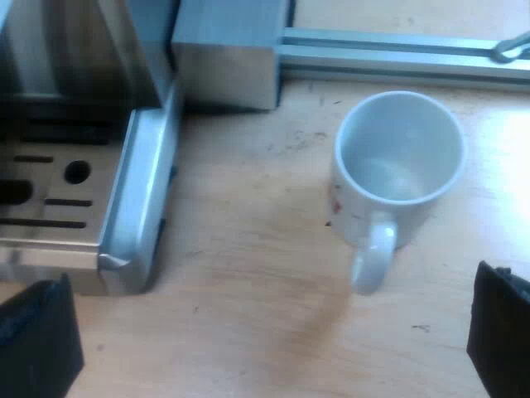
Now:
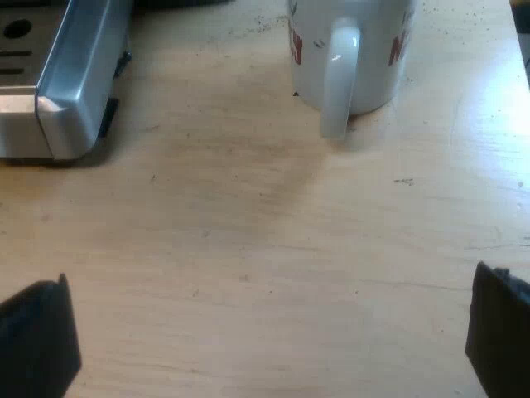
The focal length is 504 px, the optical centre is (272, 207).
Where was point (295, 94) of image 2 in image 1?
[327, 223]
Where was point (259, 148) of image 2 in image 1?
[293, 282]
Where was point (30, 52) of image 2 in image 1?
[90, 203]
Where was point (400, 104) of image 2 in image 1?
[422, 243]
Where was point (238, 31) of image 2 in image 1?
[275, 146]
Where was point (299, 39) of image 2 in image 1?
[339, 204]
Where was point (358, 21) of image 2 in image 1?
[394, 215]
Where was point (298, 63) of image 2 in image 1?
[335, 213]
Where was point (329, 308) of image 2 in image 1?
out of view
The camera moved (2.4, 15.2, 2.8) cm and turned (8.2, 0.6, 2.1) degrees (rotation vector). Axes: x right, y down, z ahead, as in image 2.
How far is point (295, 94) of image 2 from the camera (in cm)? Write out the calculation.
Same point in image 1: (327, 223)
Lens distortion: small
Without the rotation = (327, 223) rotated by (-8.2, -0.6, -2.1) degrees = (324, 294)
Disparity in y = 294 - 94 = 200 px
Pixels from centre = 294 - 207 = 87 px
Depth = (focal length * move down - pixels from centre * move ahead) / disparity = (504 * 15.2 - 87 * 2.8) / 200 = (7660.8 - 243.6) / 200 = 7417.2 / 200 = 37.1 cm
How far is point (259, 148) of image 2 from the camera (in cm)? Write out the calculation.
Same point in image 1: (293, 282)
Lens distortion: small
Without the rotation = (293, 282) rotated by (-8.2, -0.6, -2.1) degrees = (292, 357)
Disparity in y = 357 - 148 = 209 px
Pixels from centre = 357 - 207 = 150 px
Depth = (focal length * move down - pixels from centre * move ahead) / disparity = (504 * 15.2 - 150 * 2.8) / 209 = (7660.8 - 420) / 209 = 7240.8 / 209 = 34.6 cm
